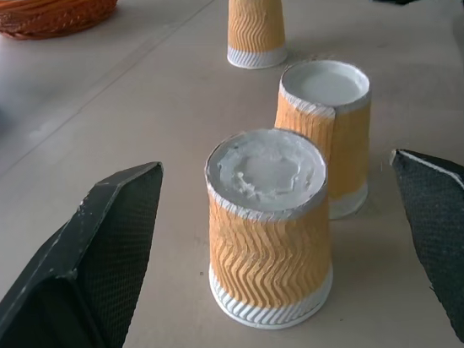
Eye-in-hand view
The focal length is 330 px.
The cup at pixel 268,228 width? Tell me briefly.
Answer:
The cup at pixel 268,228 is approximately 5.7cm in width.
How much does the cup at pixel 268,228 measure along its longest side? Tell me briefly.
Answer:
The length of the cup at pixel 268,228 is about 10.3cm.
